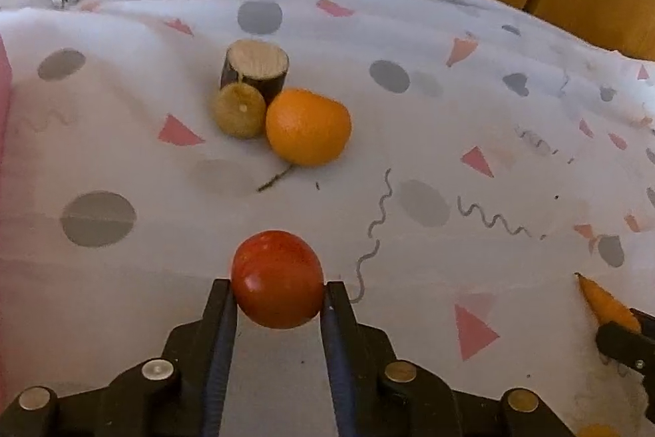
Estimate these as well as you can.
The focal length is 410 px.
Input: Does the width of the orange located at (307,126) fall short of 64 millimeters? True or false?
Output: True
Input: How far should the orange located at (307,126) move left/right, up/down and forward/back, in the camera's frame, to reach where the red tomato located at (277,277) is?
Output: Left 13 millimeters, down 51 millimeters, back 69 millimeters
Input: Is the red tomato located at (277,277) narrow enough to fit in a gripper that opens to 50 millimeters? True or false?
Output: True
